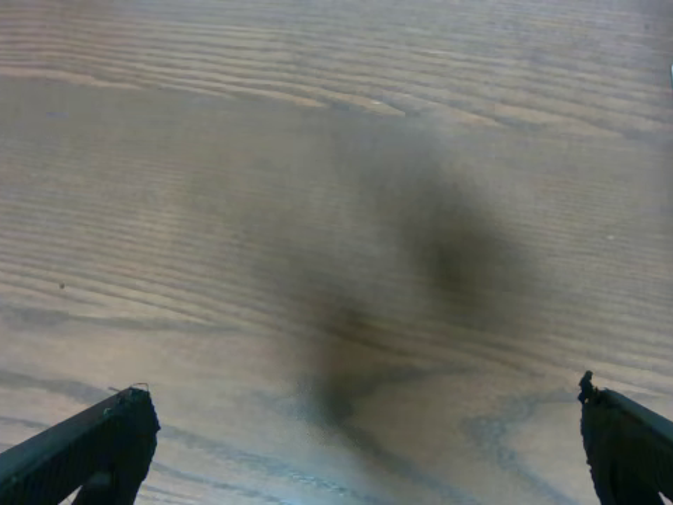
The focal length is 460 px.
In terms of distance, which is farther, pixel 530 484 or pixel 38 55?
pixel 38 55

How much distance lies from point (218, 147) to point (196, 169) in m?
0.023

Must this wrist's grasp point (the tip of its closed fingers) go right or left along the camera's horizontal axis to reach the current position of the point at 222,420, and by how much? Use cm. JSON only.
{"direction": "left", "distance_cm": 7.1}

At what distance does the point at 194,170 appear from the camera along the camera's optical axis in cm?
34.4

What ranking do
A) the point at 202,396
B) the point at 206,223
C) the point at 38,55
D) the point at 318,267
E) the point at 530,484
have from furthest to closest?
the point at 38,55 > the point at 206,223 > the point at 318,267 > the point at 202,396 > the point at 530,484

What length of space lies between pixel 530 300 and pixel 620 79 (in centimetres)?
20.4

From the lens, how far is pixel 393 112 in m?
0.348

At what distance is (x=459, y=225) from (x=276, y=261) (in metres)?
0.125

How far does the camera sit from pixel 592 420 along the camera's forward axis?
0.288 feet

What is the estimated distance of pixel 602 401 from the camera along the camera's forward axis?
84mm

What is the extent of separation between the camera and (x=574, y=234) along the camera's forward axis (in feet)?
0.958

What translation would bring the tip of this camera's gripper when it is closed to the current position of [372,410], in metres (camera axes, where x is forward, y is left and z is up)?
(0.168, -0.016, -0.057)

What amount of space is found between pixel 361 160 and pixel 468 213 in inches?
3.42

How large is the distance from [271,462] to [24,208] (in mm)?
259

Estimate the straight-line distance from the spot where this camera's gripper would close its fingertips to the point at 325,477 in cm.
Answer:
18.1

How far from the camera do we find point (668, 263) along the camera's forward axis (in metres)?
0.278

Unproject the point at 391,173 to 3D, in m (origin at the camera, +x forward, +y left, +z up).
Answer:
(0.325, -0.040, 0.057)

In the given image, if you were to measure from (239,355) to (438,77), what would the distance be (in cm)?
25.7

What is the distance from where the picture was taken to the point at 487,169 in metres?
0.319

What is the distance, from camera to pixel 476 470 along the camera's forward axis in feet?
0.800

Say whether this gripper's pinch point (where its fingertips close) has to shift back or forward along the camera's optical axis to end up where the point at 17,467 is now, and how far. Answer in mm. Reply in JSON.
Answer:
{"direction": "back", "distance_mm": 30}

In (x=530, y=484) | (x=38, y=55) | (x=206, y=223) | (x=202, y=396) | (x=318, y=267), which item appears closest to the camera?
(x=530, y=484)

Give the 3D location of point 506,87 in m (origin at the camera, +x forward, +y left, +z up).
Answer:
(0.347, -0.133, 0.129)

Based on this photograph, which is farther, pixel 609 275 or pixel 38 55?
pixel 38 55

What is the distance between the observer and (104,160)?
356mm

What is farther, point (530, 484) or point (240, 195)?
point (240, 195)

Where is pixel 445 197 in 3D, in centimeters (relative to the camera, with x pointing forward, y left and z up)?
(31.3, -7.6, 3.8)
